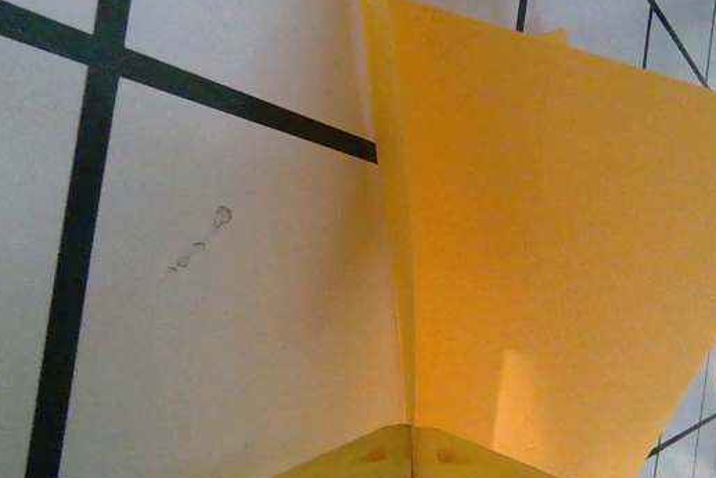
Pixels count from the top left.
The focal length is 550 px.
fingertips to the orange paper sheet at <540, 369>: 66 millimeters
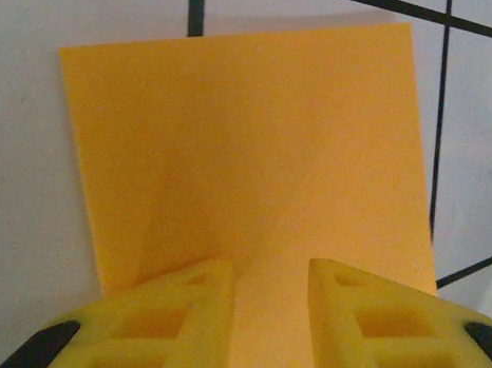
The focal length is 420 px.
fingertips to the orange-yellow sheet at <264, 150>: 29 millimeters
